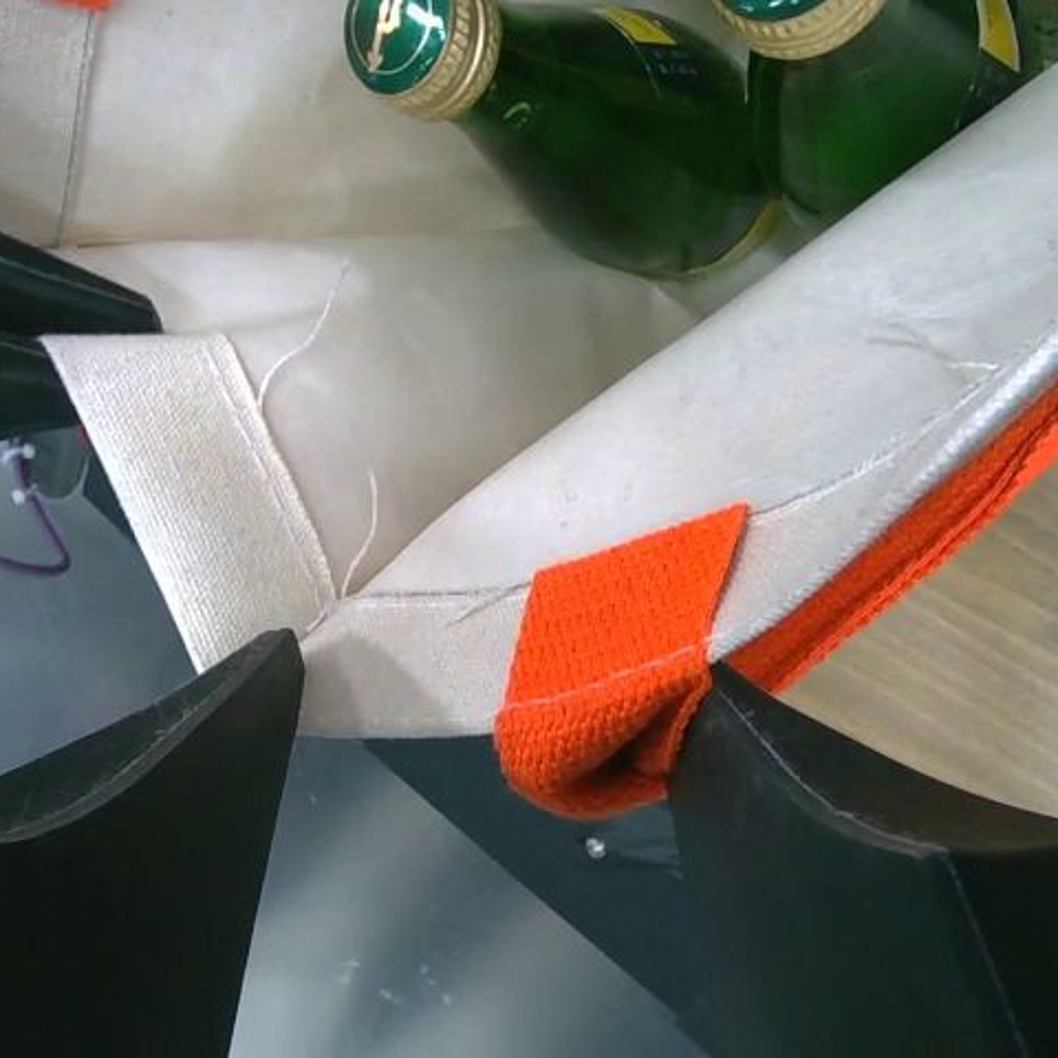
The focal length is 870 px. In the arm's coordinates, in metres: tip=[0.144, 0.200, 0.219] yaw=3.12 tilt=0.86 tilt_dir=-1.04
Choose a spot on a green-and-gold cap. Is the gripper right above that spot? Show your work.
Green-and-gold cap: at (424, 54)
Spot straight below the gripper: (471, 648)
Gap right in the image ≈ -0.020 m
Gap up in the image ≈ 0.105 m
Image right, in the arm's axes = (cos(yaw), sin(yaw)) = (cos(3.12), sin(3.12)) = (-1.000, 0.022)
Image up, in the arm's axes = (-sin(yaw), cos(yaw)) = (-0.022, -1.000)
Move = gap right × image right + gap up × image up = -0.020 × (-1.000, 0.022) + 0.105 × (-0.022, -1.000) = (0.018, -0.105) m
New position = tip + move = (0.144, 0.200) + (0.018, -0.105) = (0.162, 0.095) m
Distance to move = √(0.018² + (-0.105)²) = 0.107 m
Lined up (within 0.02 m)? 0.107 ≥ 0.02, so no
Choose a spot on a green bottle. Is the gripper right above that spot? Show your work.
Green bottle: at (605, 111)
Spot straight below the gripper: (471, 648)
Gap right in the image ≈ -0.009 m (measured in the arm's xy plane; from this camera angle, the point appears right of the landing spot)
Gap up in the image ≈ 0.107 m
Image right, in the arm's axes = (cos(yaw), sin(yaw)) = (cos(3.12), sin(3.12)) = (-1.000, 0.022)
Image up, in the arm's axes = (-sin(yaw), cos(yaw)) = (-0.022, -1.000)
Move = gap right × image right + gap up × image up = -0.009 × (-1.000, 0.022) + 0.107 × (-0.022, -1.000) = (0.007, -0.107) m
New position = tip + move = (0.144, 0.200) + (0.007, -0.107) = (0.151, 0.093) m
Distance to move = √(0.007² + (-0.107)²) = 0.107 m
Lined up (within 0.02 m)? 0.107 ≥ 0.02, so no
